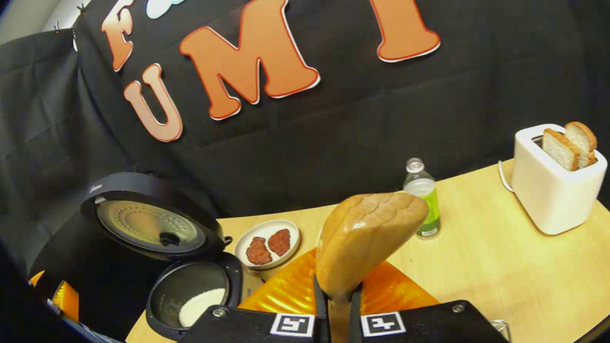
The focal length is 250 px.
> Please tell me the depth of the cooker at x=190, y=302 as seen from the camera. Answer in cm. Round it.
42 cm
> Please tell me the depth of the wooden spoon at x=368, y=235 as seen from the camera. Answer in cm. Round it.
8 cm
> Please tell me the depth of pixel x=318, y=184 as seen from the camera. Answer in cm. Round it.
77 cm
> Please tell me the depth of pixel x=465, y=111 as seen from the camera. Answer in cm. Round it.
54 cm
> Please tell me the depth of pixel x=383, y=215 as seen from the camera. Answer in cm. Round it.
8 cm
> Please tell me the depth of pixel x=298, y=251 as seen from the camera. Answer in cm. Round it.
61 cm
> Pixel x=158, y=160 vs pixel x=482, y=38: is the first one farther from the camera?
yep
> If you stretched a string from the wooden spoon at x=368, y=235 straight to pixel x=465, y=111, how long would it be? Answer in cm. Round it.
63 cm
